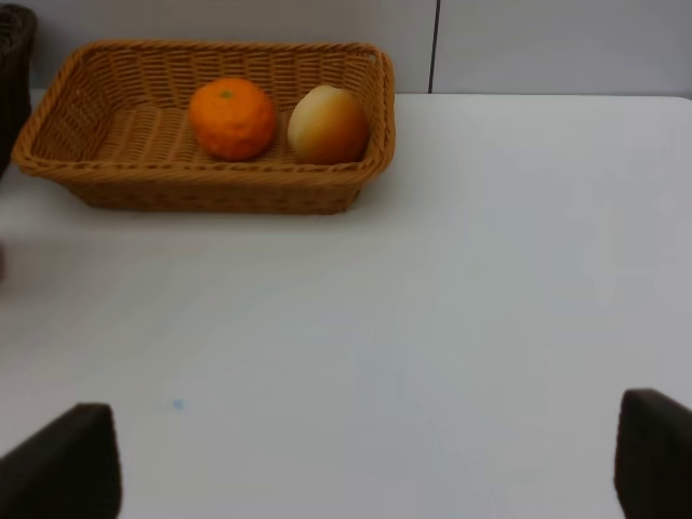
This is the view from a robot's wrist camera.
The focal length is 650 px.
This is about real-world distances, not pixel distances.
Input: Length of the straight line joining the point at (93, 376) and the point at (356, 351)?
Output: 180 millimetres
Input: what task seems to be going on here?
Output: Probably sorting food items with a basket
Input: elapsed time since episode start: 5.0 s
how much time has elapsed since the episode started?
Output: 5.0 s
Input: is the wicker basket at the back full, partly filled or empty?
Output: It's partly filled, with empty space on its left side.
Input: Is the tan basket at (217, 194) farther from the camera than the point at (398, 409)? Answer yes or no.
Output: yes
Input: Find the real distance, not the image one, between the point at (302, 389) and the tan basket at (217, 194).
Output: 183 millimetres
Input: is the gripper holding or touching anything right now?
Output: No, the gripper is open and not touching anything.
